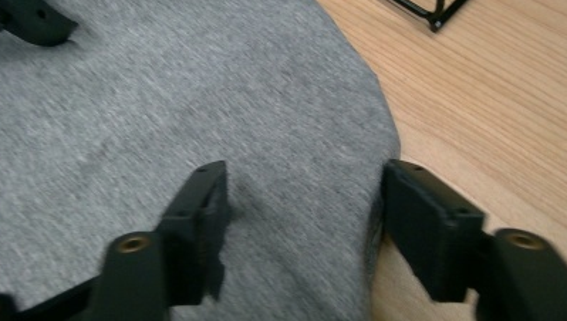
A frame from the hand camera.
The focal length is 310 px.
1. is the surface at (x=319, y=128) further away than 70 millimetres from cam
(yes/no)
yes
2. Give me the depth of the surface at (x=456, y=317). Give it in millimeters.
~96 millimetres
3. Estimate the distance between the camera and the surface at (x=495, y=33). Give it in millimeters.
~132 millimetres
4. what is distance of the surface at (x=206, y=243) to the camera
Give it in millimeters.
~70 millimetres
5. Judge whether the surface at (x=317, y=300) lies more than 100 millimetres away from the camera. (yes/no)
no
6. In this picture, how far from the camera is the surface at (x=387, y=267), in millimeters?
~97 millimetres
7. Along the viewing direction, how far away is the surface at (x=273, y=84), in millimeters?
~109 millimetres
